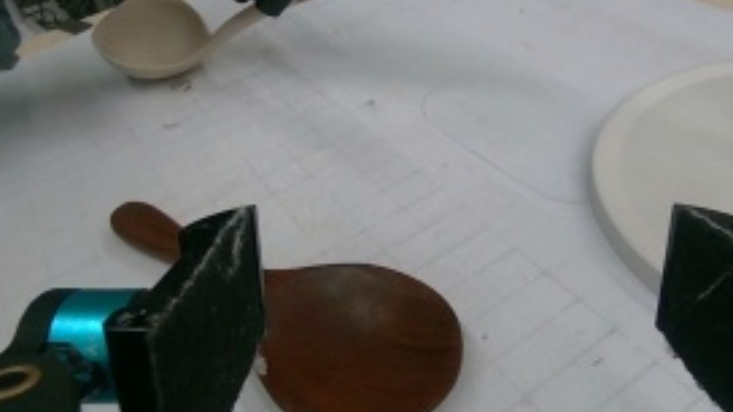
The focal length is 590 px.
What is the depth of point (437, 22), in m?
0.452
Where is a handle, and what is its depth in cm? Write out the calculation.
Location: (146, 227)
Opposite edges: (138, 249), (158, 210)
Size in the image = √((158 − 138)² + (249 − 210)²) = 44 px
Physical size ≈ 2.4 cm
Depth = focal length × physical size ÷ size in the image = 590 × 2.4 ÷ 44 = 32.2 cm
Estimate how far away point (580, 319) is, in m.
0.238
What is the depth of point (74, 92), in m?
0.453
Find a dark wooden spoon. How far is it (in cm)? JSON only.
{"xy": [359, 348], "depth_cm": 23.3}
